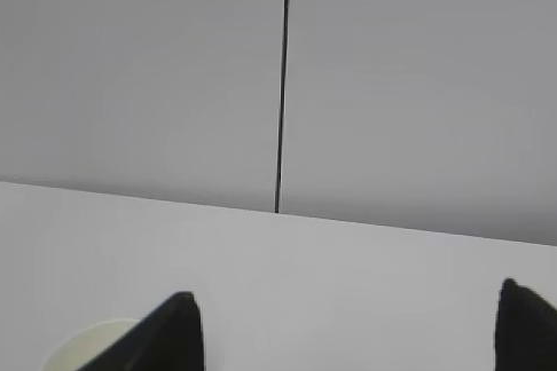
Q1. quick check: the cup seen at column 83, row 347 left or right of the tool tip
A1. Left

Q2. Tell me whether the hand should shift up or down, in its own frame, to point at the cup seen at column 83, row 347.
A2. Down

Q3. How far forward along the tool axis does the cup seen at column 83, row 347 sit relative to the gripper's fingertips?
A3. 16.4 centimeters

